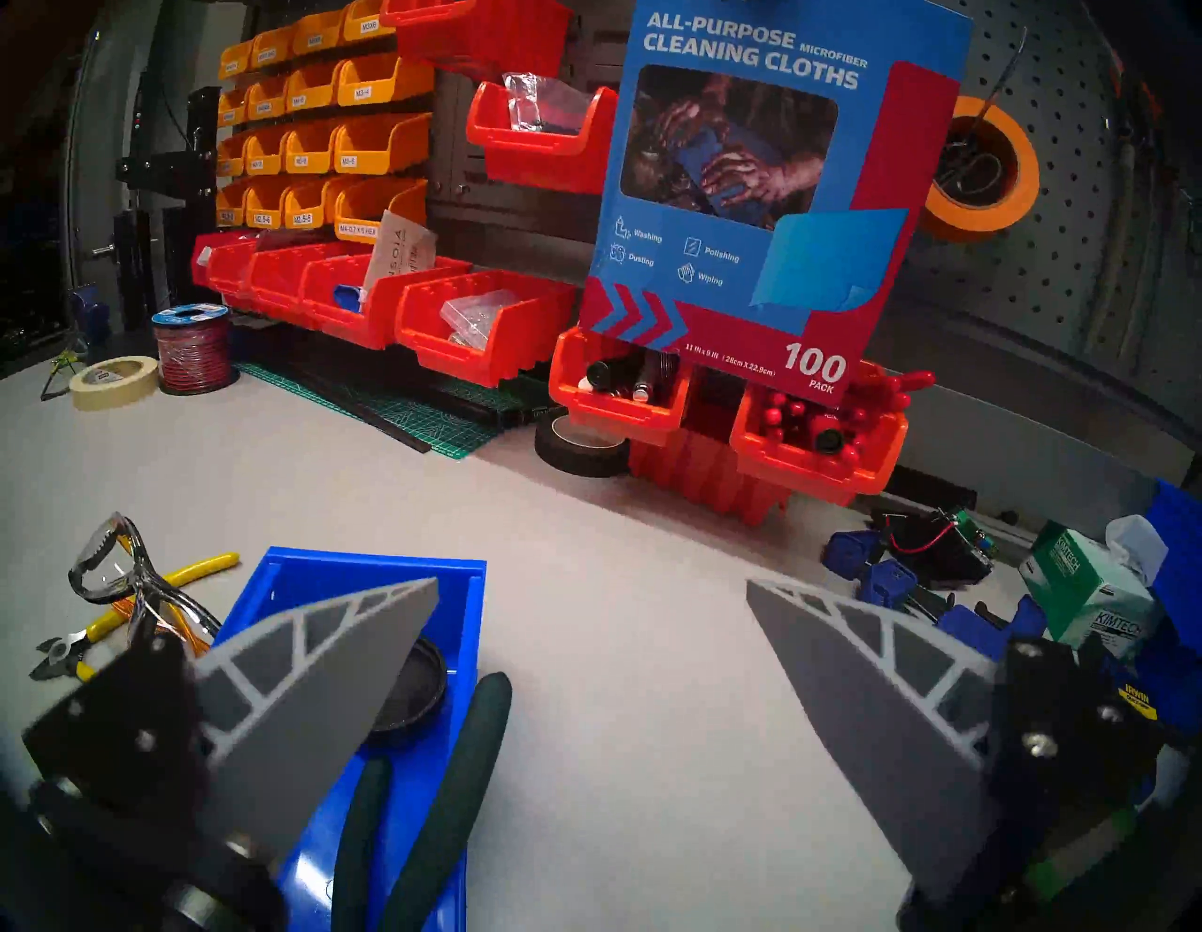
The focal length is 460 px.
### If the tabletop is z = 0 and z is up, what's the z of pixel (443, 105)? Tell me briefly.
Its height is 32.8 centimeters.

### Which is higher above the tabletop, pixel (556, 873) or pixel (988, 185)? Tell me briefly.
It's pixel (988, 185).

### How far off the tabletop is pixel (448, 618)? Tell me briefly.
It's 4.2 centimeters up.

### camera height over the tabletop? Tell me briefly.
The camera is at 23.3 centimeters.

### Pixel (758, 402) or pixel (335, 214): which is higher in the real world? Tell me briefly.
Pixel (335, 214) is higher.

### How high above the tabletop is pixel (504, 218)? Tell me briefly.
It's 20.9 centimeters up.

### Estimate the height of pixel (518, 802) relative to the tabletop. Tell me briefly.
It's 0.0 centimeters up.

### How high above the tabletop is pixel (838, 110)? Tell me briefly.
Its height is 30.9 centimeters.

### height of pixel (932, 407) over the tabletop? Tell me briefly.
Its height is 13.8 centimeters.

